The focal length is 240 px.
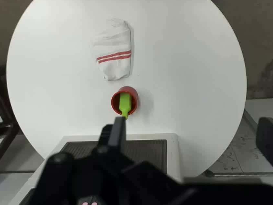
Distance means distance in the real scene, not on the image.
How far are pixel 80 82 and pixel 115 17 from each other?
10.62 inches

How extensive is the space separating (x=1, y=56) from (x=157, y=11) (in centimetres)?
144.9

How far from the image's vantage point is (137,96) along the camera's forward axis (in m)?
0.88

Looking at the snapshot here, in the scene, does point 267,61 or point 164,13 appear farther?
point 267,61

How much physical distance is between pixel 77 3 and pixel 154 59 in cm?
31.9

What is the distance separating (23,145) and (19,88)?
0.89 m

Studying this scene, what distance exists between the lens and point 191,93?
2.808 feet

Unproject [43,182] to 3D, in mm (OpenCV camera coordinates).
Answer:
(-36, 31, 94)

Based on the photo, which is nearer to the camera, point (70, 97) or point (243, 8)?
point (70, 97)

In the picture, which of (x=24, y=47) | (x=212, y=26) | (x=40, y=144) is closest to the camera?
(x=212, y=26)

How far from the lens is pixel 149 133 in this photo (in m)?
0.94

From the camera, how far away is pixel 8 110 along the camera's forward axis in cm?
144.4

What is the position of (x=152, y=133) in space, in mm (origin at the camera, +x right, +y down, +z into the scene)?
(62, 120, 933)

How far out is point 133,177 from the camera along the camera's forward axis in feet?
0.29

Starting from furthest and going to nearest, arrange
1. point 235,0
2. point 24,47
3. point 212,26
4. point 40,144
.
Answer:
point 235,0, point 40,144, point 24,47, point 212,26

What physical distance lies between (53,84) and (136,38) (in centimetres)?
36.4

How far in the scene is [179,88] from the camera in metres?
0.85

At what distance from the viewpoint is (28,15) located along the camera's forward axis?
843mm

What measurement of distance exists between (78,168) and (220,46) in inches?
30.46

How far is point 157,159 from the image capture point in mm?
774

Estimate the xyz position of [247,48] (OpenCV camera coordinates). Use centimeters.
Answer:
(68.6, -32.8, 144.0)

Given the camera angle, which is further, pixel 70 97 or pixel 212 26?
pixel 70 97

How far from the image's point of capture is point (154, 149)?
32.83 inches
